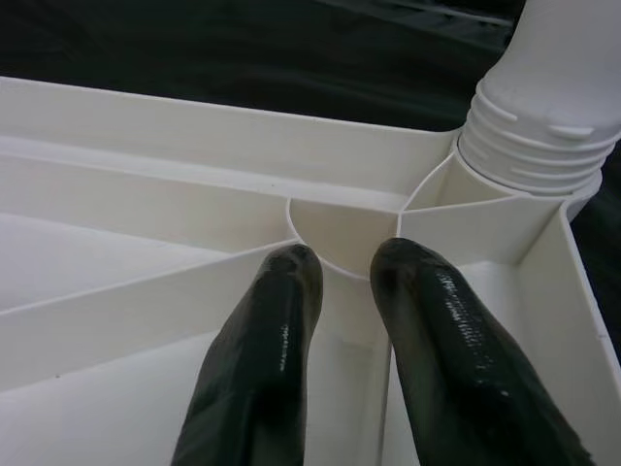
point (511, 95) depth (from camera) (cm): 15
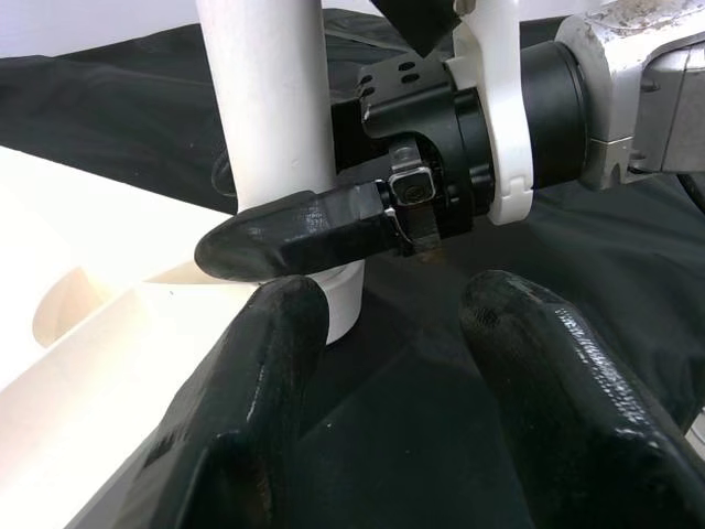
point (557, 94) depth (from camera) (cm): 12
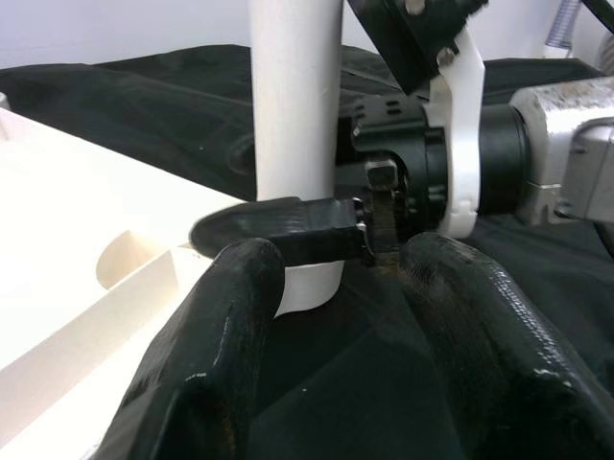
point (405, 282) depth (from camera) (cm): 10
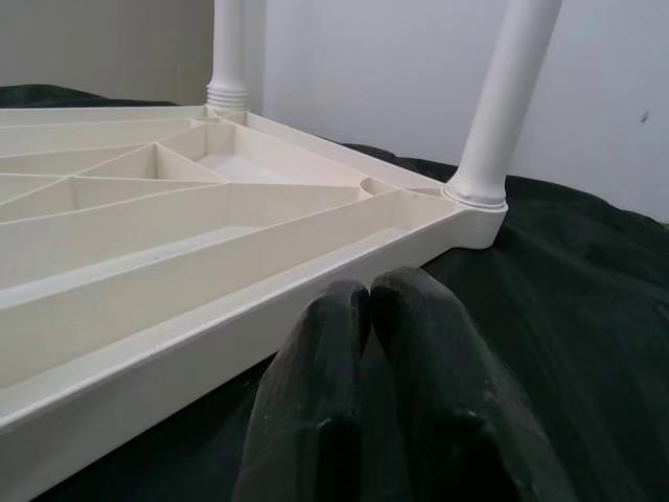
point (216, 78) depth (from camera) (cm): 42
